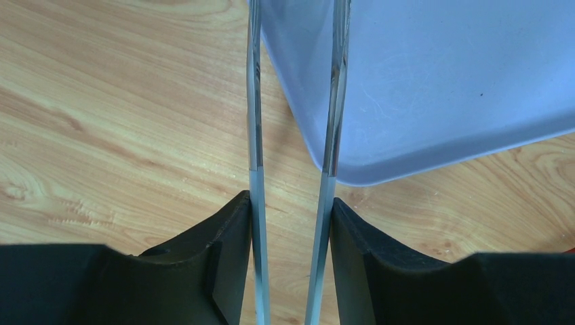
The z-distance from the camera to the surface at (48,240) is 27.1 centimeters.
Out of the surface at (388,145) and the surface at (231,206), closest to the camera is the surface at (231,206).
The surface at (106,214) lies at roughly 24.9 centimeters from the camera.
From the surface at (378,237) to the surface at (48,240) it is 31.6 centimeters.
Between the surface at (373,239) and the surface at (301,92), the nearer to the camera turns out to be the surface at (373,239).
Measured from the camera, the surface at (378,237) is 9.3 centimeters away.
